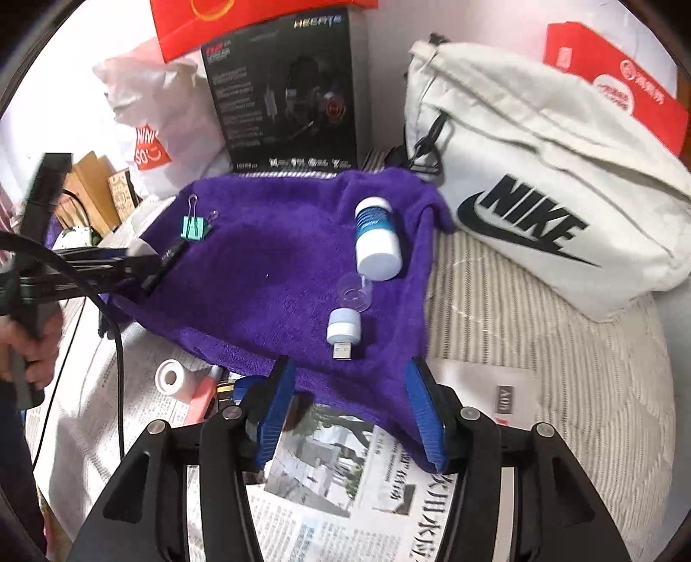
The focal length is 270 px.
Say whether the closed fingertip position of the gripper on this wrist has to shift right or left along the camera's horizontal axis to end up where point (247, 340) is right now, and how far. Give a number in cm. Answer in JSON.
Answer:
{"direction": "left", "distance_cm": 8.4}

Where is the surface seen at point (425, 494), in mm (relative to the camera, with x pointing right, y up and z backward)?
(48, -128, -130)

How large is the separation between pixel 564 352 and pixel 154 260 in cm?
37.7

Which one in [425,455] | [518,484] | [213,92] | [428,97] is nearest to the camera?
[518,484]

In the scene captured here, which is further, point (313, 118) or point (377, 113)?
point (377, 113)

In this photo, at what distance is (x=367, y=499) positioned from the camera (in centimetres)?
13.2

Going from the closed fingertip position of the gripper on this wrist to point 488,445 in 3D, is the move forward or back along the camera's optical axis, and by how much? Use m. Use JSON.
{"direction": "back", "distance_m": 0.069}

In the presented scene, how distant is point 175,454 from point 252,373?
9.9cm

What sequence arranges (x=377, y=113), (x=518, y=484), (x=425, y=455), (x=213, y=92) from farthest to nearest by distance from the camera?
(x=377, y=113) → (x=213, y=92) → (x=425, y=455) → (x=518, y=484)

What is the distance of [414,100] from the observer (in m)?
0.199

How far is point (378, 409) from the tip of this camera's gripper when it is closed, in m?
0.032

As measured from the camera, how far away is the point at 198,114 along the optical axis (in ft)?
0.906

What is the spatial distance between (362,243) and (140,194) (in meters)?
0.477

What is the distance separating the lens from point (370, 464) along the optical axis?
14.7cm

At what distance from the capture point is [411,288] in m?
0.185

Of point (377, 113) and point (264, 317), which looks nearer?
point (264, 317)

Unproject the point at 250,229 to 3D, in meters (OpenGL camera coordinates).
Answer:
(-0.115, 0.073, -0.281)

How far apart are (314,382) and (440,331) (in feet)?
0.357

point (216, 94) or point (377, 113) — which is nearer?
point (216, 94)

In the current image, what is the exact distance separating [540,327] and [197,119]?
495 mm

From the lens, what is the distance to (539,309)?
203 mm

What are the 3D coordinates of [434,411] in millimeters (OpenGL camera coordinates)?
(28, -39, -79)

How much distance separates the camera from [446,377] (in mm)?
174

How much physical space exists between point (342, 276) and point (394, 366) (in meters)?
0.105

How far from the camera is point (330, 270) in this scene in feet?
0.775

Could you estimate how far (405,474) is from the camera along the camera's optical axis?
140mm

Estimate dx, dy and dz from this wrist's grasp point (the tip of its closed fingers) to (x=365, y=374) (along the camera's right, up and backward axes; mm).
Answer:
(9, -19, -50)
